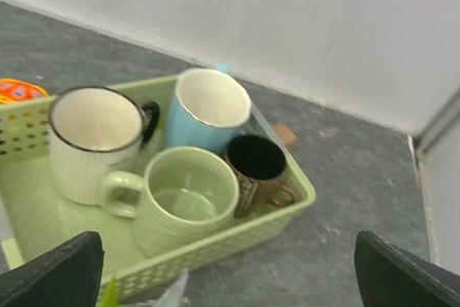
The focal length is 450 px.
Along the tool's pointing axis, how far past the tip is the green basket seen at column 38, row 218? 182mm.
The green mug — how far ahead of the fingertips along the approach axis? 224mm.
Which way is the green basket, left or right of the gripper jaws? Left.
